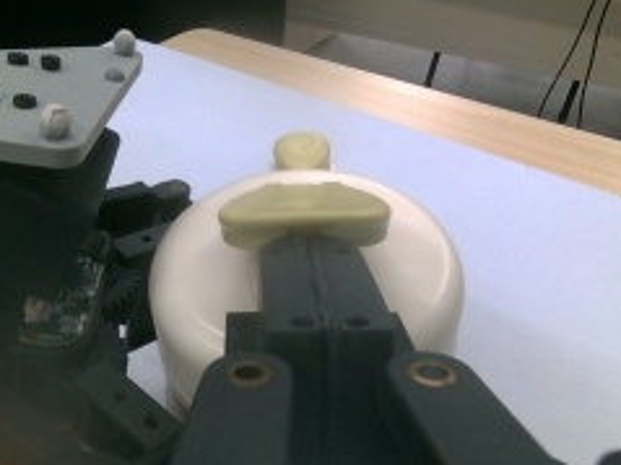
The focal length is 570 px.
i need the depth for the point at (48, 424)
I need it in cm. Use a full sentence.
From the lens, the point at (48, 424) is about 11.4 cm away.
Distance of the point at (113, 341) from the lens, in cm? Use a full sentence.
The point at (113, 341) appears at a camera distance of 14.0 cm.
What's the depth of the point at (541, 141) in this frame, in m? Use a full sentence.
The camera is separated from the point at (541, 141) by 0.435 m.
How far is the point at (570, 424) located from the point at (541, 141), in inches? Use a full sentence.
A string stretched from the point at (570, 424) to the point at (541, 141) would measure 10.1 in.
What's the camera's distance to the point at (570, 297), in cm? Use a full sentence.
The estimated depth of the point at (570, 297) from the camera is 28.3 cm.
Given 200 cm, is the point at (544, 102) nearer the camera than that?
yes
